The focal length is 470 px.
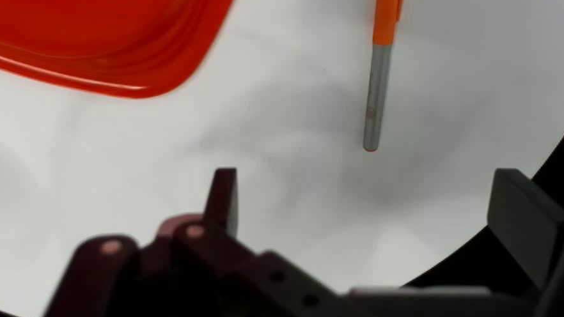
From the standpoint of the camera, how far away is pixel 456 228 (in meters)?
0.367

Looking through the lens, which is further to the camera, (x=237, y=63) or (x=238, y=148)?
(x=238, y=148)

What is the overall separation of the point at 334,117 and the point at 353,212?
8.3 cm

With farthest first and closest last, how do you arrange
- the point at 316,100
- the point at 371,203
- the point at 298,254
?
the point at 298,254 → the point at 371,203 → the point at 316,100

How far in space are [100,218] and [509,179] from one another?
1.001 feet

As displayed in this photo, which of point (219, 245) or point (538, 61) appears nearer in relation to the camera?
point (219, 245)

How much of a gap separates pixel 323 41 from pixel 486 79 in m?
0.109

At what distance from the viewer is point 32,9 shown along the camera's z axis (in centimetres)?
27.2

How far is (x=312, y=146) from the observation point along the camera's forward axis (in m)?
0.331

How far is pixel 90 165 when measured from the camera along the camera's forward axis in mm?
340

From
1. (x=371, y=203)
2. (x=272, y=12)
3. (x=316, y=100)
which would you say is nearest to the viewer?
(x=272, y=12)

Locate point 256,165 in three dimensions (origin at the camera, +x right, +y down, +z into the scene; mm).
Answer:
(-19, 5, 340)

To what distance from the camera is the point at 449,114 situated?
12.49 inches

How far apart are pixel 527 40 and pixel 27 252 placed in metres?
0.398

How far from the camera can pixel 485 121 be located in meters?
0.320

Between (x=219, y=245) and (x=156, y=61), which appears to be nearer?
(x=219, y=245)

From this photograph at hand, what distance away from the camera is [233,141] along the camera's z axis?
329mm

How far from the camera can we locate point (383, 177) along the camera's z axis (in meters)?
0.344

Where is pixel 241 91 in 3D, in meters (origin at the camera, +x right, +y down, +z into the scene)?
(-0.027, -0.045, 0.309)

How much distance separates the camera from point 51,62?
291mm

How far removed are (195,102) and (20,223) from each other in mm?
178

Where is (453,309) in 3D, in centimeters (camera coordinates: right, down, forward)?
(3.3, 2.9, 9.4)

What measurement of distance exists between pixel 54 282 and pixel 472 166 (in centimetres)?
34.5
